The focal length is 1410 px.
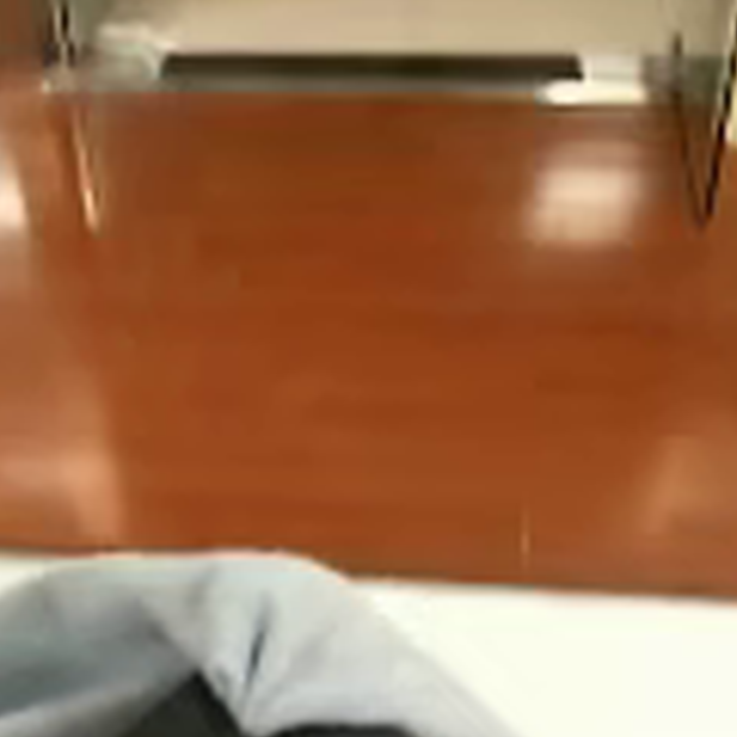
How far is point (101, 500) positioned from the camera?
2.772 feet

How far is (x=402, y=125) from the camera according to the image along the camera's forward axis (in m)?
1.167

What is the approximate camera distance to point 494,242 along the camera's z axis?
1051 mm

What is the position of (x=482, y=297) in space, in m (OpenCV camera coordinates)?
(0.079, -0.049, 1.003)

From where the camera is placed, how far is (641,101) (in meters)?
1.194

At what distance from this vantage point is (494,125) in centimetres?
116.6

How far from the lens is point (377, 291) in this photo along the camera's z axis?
1010 millimetres

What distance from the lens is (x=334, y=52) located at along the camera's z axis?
3.870ft

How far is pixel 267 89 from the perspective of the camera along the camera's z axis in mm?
1219

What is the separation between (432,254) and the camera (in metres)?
1.040
